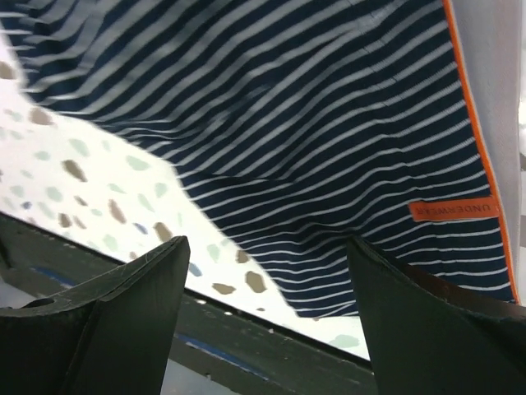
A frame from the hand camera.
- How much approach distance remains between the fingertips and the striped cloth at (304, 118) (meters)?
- 0.022 meters
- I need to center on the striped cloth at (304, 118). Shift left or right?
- right
